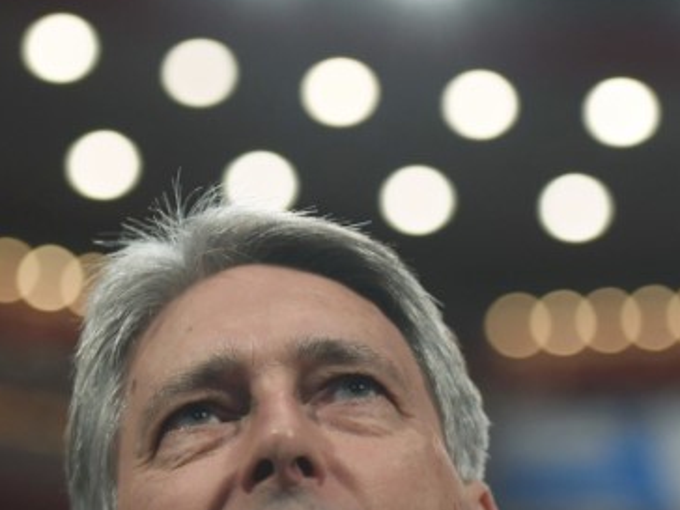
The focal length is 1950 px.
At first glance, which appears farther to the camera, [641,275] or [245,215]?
[641,275]

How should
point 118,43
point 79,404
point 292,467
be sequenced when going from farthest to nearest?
point 118,43
point 79,404
point 292,467

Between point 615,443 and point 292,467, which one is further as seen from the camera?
point 615,443

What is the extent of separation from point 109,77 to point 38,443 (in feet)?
9.50

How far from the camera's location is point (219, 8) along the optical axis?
1469 cm

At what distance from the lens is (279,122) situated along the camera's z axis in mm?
15716

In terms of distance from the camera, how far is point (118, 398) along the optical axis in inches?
108

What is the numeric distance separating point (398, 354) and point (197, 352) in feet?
0.94

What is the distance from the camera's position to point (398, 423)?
2582 mm

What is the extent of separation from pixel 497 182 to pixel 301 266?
13.6 m

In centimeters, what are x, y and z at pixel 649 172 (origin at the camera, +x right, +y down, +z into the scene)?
(255, -68, 1618)

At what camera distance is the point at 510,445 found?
1620 centimetres

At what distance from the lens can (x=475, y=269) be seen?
55.7 ft

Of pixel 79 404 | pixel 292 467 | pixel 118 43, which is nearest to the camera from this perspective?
pixel 292 467

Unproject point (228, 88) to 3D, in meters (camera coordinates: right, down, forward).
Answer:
(-0.86, -1.29, 15.25)

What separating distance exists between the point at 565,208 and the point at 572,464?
2.15 m

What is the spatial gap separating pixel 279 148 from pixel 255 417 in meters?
13.5

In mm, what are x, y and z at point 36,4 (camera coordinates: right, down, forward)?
(-2254, -1857, 14568)

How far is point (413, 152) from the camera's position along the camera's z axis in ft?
52.4

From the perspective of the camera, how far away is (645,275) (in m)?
16.8

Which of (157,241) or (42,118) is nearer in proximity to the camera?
(157,241)

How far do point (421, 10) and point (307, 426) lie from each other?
12299 millimetres

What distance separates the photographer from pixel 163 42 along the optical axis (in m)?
14.8
